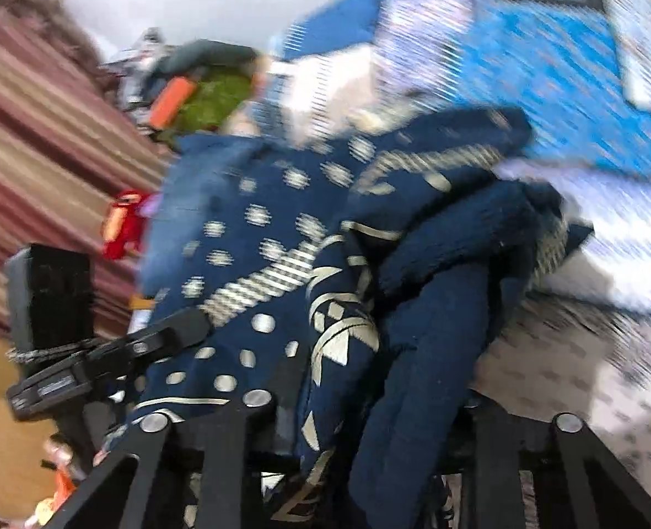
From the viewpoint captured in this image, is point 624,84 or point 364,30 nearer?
point 624,84

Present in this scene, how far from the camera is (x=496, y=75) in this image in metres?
0.291

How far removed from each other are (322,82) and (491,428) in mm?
571

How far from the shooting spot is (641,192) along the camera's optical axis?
0.499ft

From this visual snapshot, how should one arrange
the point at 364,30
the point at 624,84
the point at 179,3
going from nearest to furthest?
the point at 624,84 < the point at 364,30 < the point at 179,3

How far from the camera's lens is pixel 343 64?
1.636 feet

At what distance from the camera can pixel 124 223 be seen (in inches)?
44.09

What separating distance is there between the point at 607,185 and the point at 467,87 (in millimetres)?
189

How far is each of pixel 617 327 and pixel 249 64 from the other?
190.3cm

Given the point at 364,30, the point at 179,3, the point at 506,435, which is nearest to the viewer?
the point at 506,435

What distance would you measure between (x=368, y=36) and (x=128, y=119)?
164.1cm

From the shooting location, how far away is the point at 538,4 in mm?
256

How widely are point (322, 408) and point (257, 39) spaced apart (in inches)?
71.93

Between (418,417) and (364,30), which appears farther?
(364,30)

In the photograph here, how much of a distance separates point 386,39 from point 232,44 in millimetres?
1315

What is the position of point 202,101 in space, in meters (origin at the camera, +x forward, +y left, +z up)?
(1.429, 0.610, 0.773)

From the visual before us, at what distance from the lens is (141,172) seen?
162.3 centimetres

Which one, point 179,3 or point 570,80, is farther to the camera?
point 179,3

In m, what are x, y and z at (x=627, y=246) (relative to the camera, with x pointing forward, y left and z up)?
(0.148, -0.185, 0.009)

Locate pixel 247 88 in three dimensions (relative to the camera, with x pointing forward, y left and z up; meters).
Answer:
(1.587, 0.428, 0.915)

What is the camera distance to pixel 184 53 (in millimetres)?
1281

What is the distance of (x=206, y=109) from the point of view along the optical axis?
1449 mm

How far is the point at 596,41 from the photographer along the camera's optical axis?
0.727 feet
